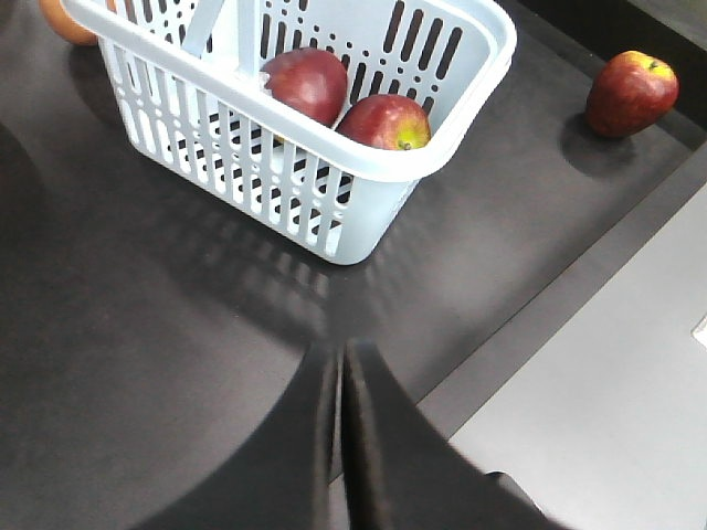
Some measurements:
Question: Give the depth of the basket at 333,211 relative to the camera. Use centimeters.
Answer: 35.7 centimeters

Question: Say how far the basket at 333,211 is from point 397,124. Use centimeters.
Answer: 10.0 centimeters

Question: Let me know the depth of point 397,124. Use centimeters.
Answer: 41.2 centimeters

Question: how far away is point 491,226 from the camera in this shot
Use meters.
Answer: 0.467 meters

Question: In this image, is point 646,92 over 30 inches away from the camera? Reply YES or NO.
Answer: NO

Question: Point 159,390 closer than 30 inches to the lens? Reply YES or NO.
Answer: YES

